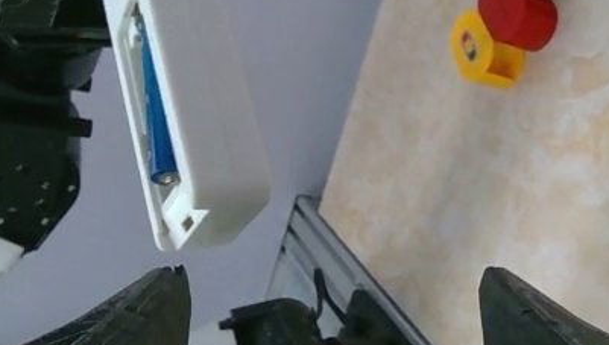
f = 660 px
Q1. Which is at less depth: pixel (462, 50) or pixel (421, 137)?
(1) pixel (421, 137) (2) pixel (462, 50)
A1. 2

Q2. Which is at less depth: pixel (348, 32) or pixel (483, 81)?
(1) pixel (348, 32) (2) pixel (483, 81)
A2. 2

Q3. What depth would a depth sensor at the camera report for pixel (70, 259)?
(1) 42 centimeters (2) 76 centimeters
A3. 2

